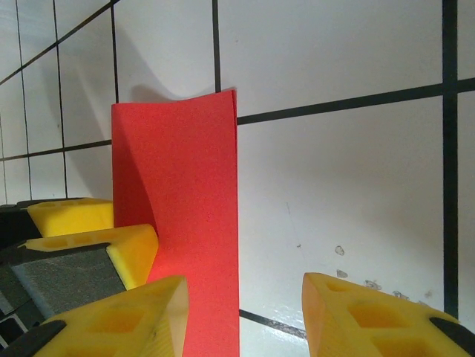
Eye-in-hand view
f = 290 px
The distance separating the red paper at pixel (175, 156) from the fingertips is ten centimetres.
